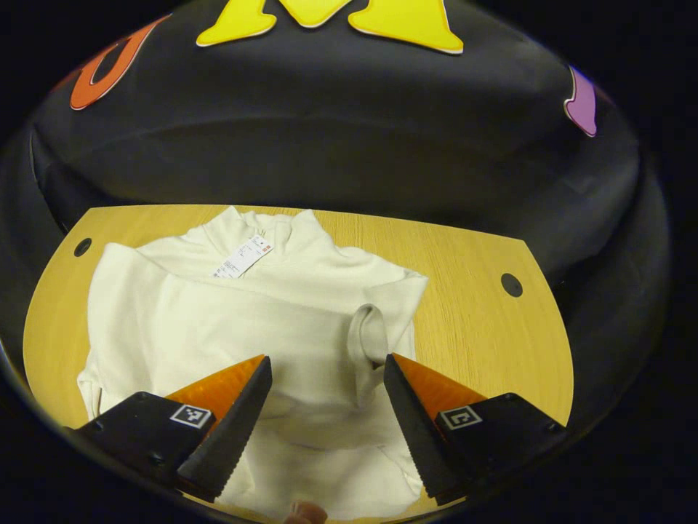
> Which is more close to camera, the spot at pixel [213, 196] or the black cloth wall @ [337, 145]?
The black cloth wall @ [337, 145].
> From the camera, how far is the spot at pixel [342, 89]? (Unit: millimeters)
Maybe 183 millimeters.
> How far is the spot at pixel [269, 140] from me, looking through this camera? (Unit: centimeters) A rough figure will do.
Depth: 25 centimeters.
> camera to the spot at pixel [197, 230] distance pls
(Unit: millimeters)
I'd say 276 millimeters.
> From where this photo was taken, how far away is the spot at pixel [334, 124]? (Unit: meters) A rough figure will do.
Looks like 0.22 meters.
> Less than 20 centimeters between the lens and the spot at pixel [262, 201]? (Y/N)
N
